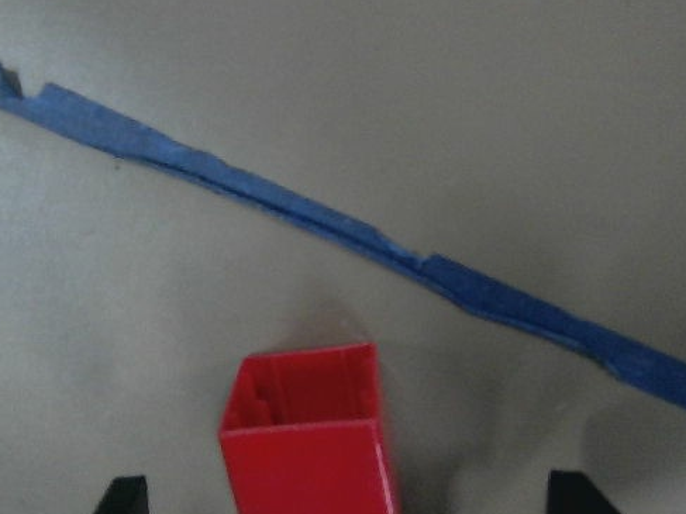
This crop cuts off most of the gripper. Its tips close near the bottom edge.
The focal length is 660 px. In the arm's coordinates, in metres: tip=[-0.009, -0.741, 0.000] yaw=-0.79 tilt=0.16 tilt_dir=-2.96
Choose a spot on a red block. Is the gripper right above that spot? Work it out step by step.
Red block: at (307, 458)
Where the gripper would land: (344, 489)
Offset right in the picture ≈ -0.006 m
Offset up in the picture ≈ 0.028 m
Picture right, in the arm's axes = (cos(yaw), sin(yaw)) = (cos(-0.79), sin(-0.79)) = (0.704, -0.710)
Picture up, in the arm's axes = (-sin(yaw), cos(yaw)) = (0.710, 0.704)
Move = offset right · picture right + offset up · picture up = -0.006 · (0.704, -0.710) + 0.028 · (0.710, 0.704) = (0.016, 0.024) m
New position = tip + move = (-0.009, -0.741) + (0.016, 0.024) = (0.007, -0.717) m
Distance to move = √(0.016² + 0.024²) = 0.029 m
Lined up (within 0.02 m)? 0.029 ≥ 0.02, so no
